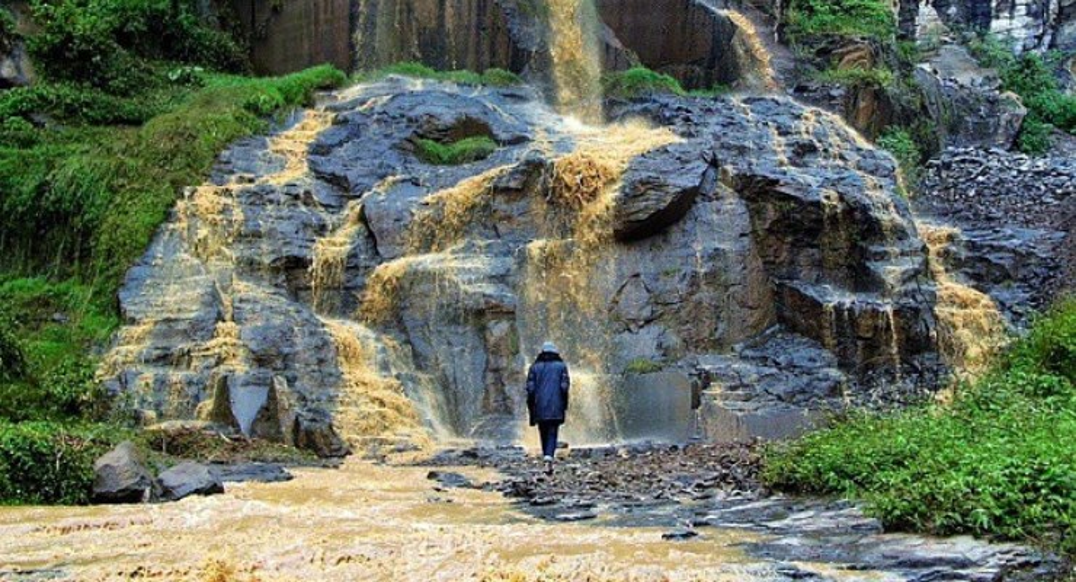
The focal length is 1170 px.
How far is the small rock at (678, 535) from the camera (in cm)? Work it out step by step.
Edges: (661, 537), (697, 532)
Physical span ≈ 25.8 cm
Span in pixels = √((697 − 661)² + (537 − 532)²) = 36 px
Depth = focal length × physical span ÷ span in pixels = 1170 × 25.8 ÷ 36 = 838.5 cm
